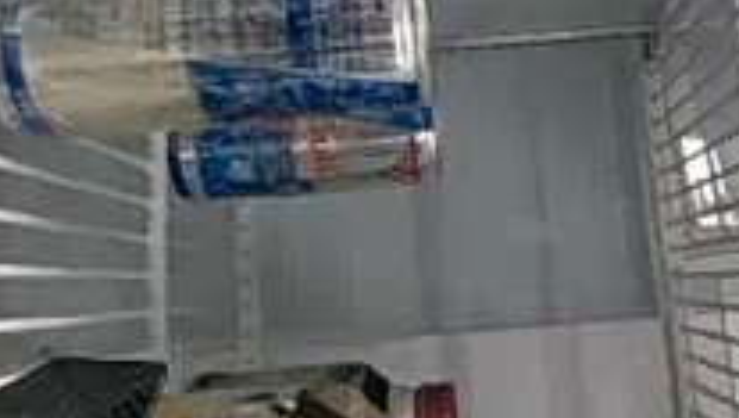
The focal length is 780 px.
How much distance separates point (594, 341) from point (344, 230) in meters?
0.183

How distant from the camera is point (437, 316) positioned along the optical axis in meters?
0.535

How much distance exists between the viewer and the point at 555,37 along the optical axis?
501mm

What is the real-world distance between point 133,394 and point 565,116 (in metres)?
0.417

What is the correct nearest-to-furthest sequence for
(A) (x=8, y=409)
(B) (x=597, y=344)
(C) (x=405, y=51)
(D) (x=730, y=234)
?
(A) (x=8, y=409) → (C) (x=405, y=51) → (D) (x=730, y=234) → (B) (x=597, y=344)

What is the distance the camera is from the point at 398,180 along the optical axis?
0.382m

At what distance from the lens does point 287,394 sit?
0.243 meters

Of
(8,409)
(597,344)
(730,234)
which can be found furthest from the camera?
(597,344)

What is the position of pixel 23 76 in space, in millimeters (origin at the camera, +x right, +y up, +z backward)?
(-101, 40, -236)

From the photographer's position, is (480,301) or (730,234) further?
(480,301)

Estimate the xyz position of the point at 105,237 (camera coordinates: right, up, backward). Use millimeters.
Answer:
(-109, -11, -339)

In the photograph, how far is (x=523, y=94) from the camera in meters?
0.531

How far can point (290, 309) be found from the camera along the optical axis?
546 mm

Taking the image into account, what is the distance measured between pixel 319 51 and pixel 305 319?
344 mm

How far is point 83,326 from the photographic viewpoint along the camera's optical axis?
0.321m

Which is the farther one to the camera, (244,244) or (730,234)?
(244,244)

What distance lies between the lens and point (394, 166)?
373 mm

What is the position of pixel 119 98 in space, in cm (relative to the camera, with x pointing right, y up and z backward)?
(-7.4, 3.4, -23.7)

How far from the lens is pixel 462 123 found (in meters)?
0.537

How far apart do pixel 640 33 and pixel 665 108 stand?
5.6 centimetres

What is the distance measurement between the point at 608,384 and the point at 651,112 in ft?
0.592
